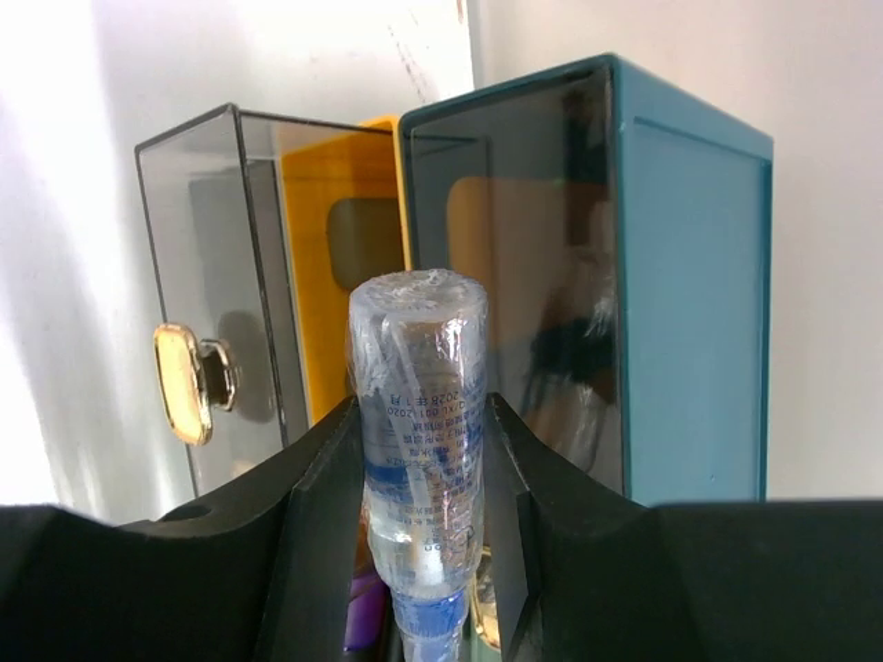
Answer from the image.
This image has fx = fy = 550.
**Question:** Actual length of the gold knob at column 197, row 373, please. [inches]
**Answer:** Roughly 1.3 inches at its longest.

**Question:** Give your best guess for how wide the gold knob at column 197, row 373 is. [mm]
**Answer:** I'd estimate 24 millimetres.

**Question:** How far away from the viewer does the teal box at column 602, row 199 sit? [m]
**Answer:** Looks like 0.148 metres.

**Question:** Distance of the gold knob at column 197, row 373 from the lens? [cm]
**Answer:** It's 16.1 centimetres away.

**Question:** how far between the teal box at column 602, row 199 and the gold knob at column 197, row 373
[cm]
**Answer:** Approximately 12.6 centimetres.

